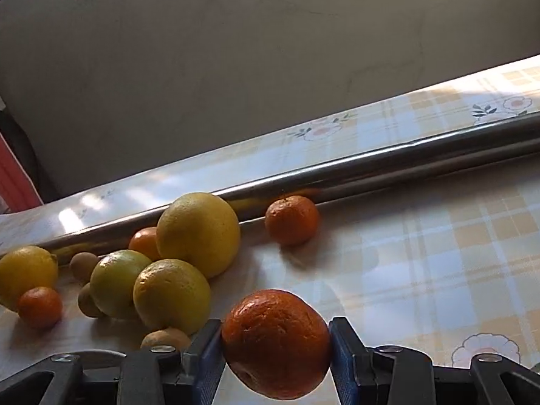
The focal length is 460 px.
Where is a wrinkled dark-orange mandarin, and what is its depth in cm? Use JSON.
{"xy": [277, 347], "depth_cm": 12.0}
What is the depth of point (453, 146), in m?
0.287
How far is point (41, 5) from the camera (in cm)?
134.3
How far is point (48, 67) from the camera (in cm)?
148.1
